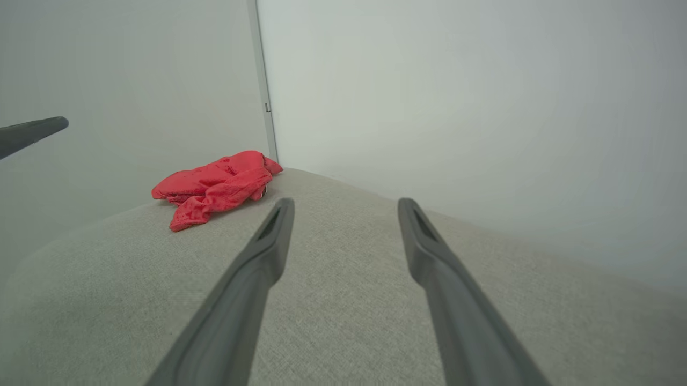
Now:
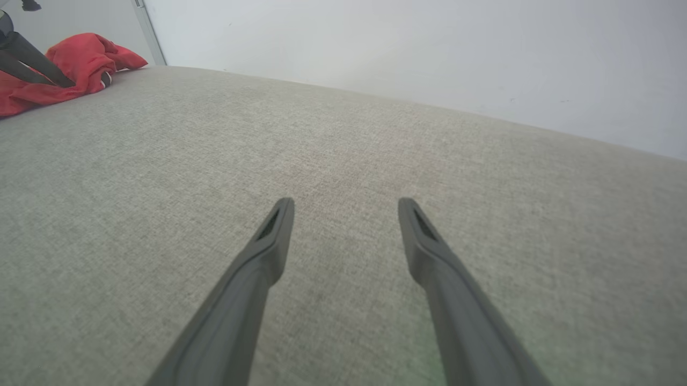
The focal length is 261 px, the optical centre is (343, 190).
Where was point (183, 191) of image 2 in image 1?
[380, 350]
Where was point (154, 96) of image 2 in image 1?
[306, 219]
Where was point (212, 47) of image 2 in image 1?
[316, 147]
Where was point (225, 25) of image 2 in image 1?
[332, 134]
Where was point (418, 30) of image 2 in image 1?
[515, 167]
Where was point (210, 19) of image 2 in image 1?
[320, 128]
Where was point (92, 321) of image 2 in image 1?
out of view
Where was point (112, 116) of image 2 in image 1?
hidden
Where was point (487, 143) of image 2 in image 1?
[617, 325]
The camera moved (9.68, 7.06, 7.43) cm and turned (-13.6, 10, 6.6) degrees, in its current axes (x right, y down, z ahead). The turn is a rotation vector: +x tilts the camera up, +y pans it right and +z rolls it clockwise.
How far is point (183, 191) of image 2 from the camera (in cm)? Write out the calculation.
In image 1: (380, 350)
Lens distortion: small
Without the rotation = (380, 350) rotated by (13.6, -10, -6.6) degrees = (345, 271)
Disparity in x = 345 - 183 = 162 px
Pixels from centre = 345 - 343 = 2 px
Depth = (focal length * move right - pixels from centre * move ahead) / disparity = (261 * 9.68 - 2 * 7.43) / 162 = (2526.48 - 14.86) / 162 = 2511.62 / 162 = 15.5 cm
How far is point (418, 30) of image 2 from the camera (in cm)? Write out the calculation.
In image 1: (515, 167)
Lens distortion: small
Without the rotation = (515, 167) rotated by (13.6, -10, -6.6) degrees = (456, 90)
Disparity in y = 90 - 30 = 60 px
Pixels from centre = 90 - 190 = -100 px
Depth = (focal length * move down - pixels from centre * move ahead) / disparity = (261 * 7.06 - (-100) * 7.43) / 60 = (1842.66 - (-743)) / 60 = 2585.66 / 60 = 43.1 cm
